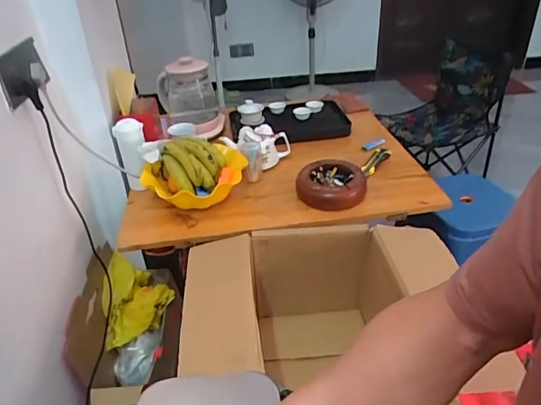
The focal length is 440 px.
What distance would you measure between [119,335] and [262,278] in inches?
17.09

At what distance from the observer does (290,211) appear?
1031mm

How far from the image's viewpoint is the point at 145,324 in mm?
1127

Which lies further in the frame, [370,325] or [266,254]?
[266,254]

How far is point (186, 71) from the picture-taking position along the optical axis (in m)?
1.22

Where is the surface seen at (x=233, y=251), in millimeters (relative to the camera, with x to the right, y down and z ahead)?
(-76, 99, 890)

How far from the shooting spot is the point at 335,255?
956 mm

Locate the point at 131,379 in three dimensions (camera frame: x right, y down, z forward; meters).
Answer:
(-0.354, 0.451, 1.122)

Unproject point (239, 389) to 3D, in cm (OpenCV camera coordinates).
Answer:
(-3.5, 21.2, 49.6)

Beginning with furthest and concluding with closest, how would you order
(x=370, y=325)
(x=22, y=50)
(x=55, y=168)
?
(x=55, y=168), (x=22, y=50), (x=370, y=325)

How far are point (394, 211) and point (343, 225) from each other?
0.15 metres

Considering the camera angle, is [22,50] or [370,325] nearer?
[370,325]

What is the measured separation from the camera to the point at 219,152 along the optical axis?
3.639 ft

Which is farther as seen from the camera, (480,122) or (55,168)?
(480,122)

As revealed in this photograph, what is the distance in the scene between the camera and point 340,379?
382 millimetres

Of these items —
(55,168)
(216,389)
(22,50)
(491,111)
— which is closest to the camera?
(216,389)

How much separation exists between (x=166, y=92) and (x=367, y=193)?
0.65 metres

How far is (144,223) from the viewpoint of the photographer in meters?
1.00

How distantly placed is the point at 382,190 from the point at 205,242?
17.87 inches

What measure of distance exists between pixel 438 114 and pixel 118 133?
1.45 metres

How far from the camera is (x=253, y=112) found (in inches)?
54.12

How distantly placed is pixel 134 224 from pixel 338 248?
0.47 metres

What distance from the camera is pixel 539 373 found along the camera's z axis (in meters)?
0.30
